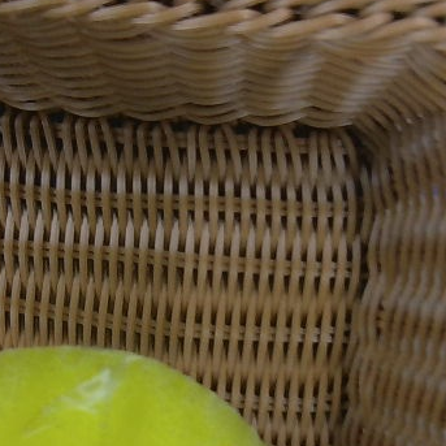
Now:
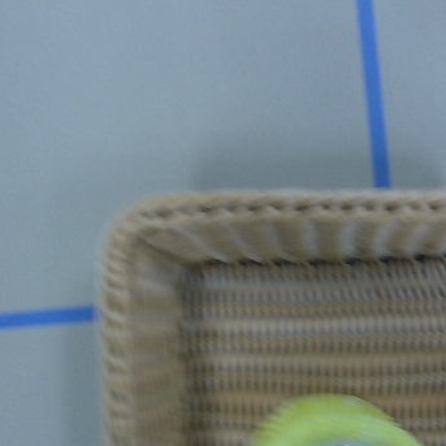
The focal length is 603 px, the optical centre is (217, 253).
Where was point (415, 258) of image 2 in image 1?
[291, 128]
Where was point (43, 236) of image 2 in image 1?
out of view
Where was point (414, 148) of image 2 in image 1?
out of view
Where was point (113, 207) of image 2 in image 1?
out of view
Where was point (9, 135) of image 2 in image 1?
out of view
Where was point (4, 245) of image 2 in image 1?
out of view
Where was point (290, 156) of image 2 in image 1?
out of view
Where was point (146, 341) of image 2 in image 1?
out of view
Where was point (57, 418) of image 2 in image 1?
out of view
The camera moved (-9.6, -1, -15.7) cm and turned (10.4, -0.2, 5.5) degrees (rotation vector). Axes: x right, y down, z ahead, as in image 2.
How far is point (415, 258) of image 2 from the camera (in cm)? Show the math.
Match in image 1: (291, 128)
Lens distortion: small
Without the rotation = (291, 128) rotated by (-10.4, 0.2, -5.5) degrees = (285, 233)
Shift in x = 285 - 415 = -130 px
Pixels from centre = 285 - 217 = 68 px
Depth = (focal length × move right - pixels from centre × move ahead) / shift = (603 × (-9.6) - 68 × (-15.7)) / (-130) = (-5788.8 - (-1067.6)) / (-130) = -4721.2 / (-130) = 36.3 cm
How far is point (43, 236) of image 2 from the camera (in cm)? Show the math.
Match in image 1: out of view, so can't triangulate
Depth ≈ 38.0 cm
